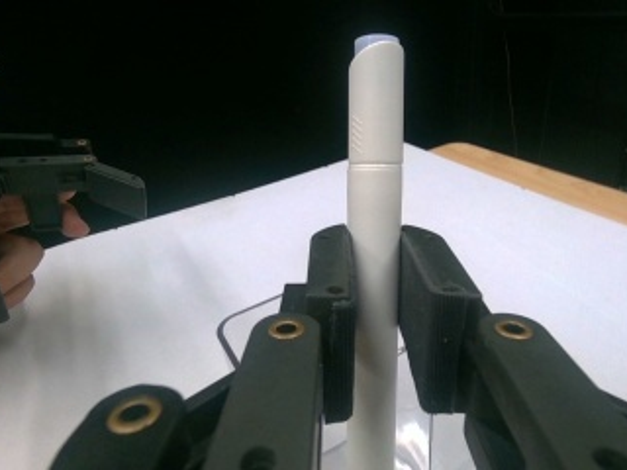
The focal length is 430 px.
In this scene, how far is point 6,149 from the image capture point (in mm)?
254

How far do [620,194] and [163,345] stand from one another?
1.506 feet

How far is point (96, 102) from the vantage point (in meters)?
0.725

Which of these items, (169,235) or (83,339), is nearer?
(83,339)

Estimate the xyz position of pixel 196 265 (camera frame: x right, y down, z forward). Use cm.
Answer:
(-10.1, 2.6, 37.4)

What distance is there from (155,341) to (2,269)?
0.342 feet

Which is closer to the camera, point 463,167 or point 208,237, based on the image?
point 208,237

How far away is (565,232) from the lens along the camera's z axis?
0.351m

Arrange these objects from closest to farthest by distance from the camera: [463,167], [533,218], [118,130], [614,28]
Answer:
1. [533,218]
2. [463,167]
3. [118,130]
4. [614,28]

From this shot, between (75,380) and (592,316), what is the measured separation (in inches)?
12.99

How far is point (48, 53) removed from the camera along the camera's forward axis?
668 mm

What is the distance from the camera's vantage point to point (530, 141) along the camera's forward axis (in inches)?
55.49

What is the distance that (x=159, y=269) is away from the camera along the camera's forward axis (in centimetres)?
37.4

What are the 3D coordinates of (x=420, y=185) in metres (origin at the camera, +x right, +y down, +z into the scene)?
(0.118, -0.055, 0.467)

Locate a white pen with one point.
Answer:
(375, 196)

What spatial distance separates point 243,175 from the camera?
3.009ft

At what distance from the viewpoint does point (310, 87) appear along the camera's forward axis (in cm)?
94.4

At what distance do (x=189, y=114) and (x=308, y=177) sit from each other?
40.2 cm
